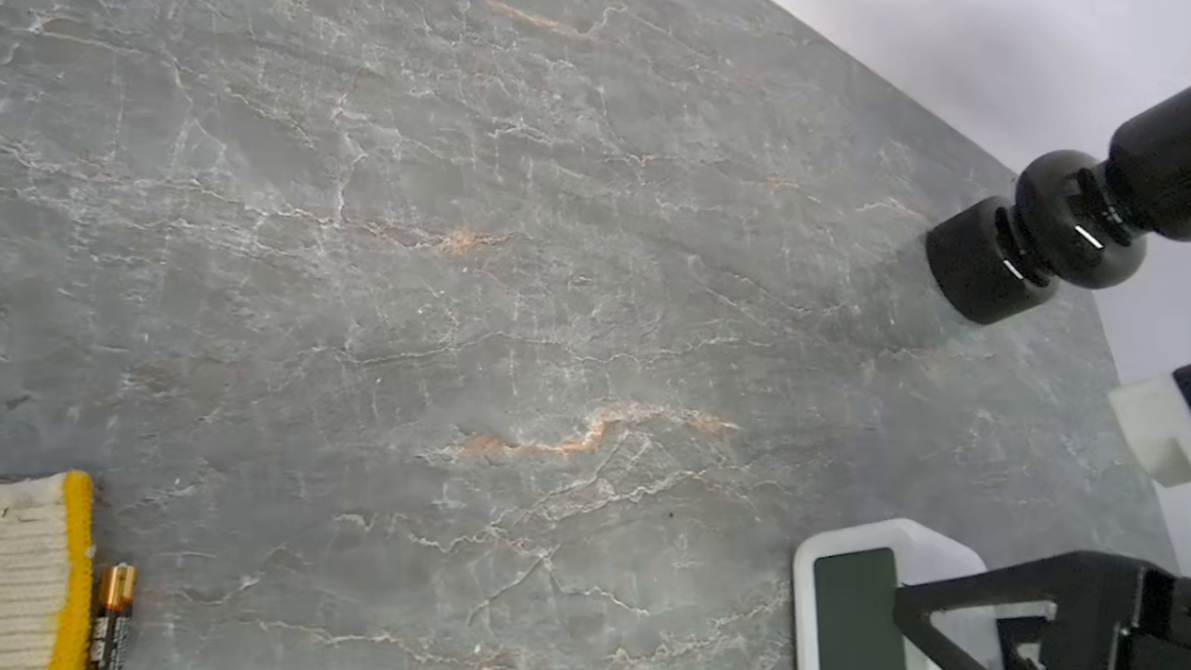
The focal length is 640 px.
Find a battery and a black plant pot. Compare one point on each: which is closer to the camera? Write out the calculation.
Battery: pixel (114, 595), depth ≈ 20.5 cm
Black plant pot: pixel (1169, 187), depth ≈ 40.8 cm
Comparison: 20.5 < 40.8
Answer: battery
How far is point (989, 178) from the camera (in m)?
0.65
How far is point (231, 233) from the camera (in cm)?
27.2
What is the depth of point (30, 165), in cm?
24.6
